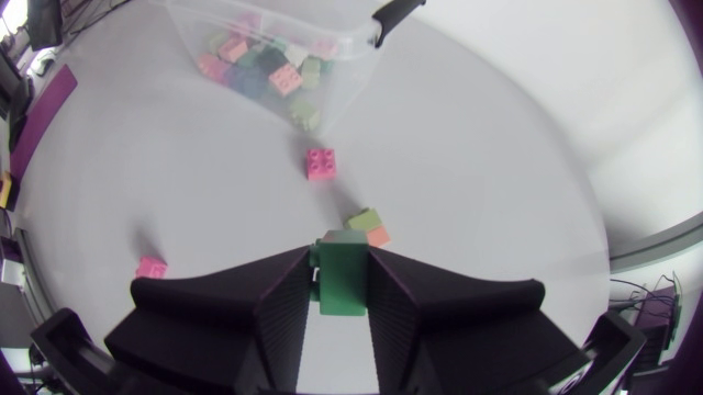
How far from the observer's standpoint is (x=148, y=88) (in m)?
0.30

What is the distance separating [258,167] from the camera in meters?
0.28

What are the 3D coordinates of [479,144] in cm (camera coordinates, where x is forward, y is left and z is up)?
(34.8, -21.7, 6.4)

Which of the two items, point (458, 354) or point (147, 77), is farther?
point (147, 77)

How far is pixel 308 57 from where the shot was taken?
173 mm

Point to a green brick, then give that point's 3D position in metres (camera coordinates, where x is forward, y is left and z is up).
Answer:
(343,281), at (0.092, -0.001, -0.037)

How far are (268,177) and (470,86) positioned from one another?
0.39 meters

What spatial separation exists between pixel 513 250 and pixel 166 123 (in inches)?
21.09

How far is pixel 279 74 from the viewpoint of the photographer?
0.21 metres

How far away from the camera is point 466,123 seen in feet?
1.18

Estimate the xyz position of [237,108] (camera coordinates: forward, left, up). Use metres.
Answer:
(0.310, 0.141, 0.105)

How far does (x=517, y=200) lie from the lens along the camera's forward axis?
1.066 feet

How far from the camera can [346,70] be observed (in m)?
0.19

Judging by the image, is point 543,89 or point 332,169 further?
point 543,89

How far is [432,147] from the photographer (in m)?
0.33

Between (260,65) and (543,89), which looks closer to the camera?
(260,65)

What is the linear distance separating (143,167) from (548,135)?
2.430 ft

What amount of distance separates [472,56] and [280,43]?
464 mm
